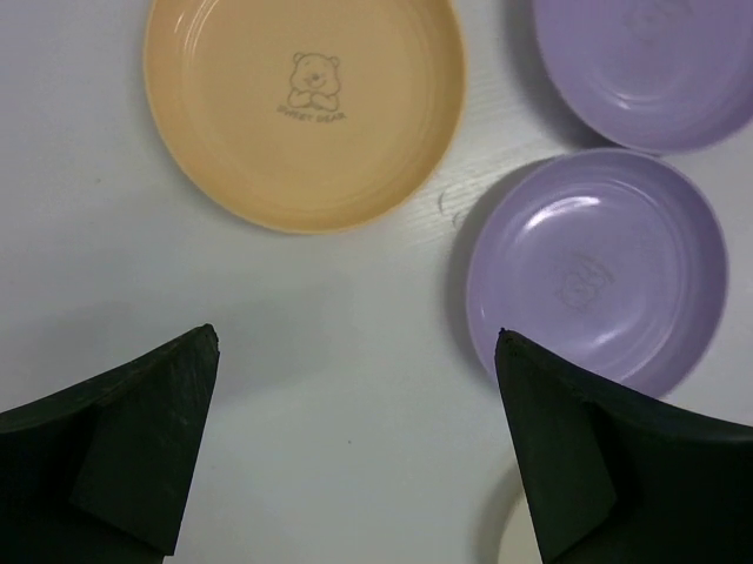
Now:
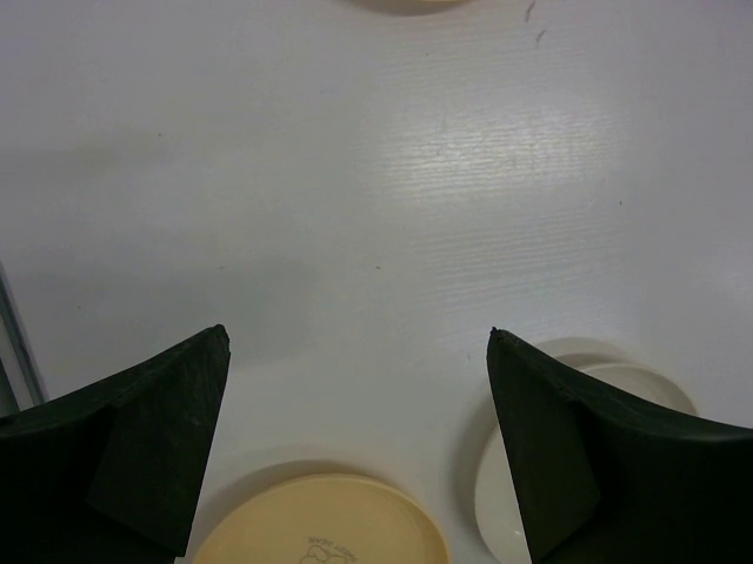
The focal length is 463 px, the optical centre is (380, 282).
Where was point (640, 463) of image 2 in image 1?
on the gripper
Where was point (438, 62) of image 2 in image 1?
[366, 263]
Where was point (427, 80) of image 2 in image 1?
[359, 280]
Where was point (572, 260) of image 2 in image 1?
hidden
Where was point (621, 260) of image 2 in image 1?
hidden
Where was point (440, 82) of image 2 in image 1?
[371, 279]
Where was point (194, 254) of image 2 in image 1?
hidden
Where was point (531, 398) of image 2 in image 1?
on the gripper
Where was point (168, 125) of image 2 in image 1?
hidden
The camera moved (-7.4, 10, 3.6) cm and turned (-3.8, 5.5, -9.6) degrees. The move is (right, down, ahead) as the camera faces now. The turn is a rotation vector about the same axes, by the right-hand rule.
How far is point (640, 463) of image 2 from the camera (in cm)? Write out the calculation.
Match in image 1: it moves with the camera, so can't triangulate
Depth by eye ≈ 6.4 cm
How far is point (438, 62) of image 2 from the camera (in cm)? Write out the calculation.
Match in image 1: (366, 263)
Lens distortion: small
Without the rotation = (366, 263) rotated by (3.8, -5.5, 9.6) degrees = (327, 226)
Shift in y = 226 − 62 = 164 px
Pixels from centre = 226 − 282 = -56 px
Depth = (focal length × move down − pixels from centre × move ahead) ÷ shift = (463 × 10 − (-56) × 3.6) ÷ 164 = (4630 − (-201.6)) ÷ 164 = 4831.6 ÷ 164 = 29.5 cm
